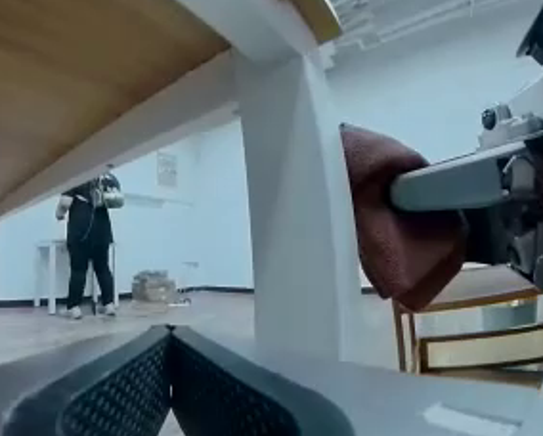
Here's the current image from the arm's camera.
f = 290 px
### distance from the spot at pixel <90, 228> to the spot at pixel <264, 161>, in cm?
262.1 centimetres

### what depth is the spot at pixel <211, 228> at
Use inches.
178.1 inches

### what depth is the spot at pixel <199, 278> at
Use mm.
4558 millimetres

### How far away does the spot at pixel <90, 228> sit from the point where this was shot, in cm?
224.3 centimetres

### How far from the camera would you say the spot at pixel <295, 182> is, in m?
0.160 metres

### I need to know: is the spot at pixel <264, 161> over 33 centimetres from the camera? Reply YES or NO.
NO

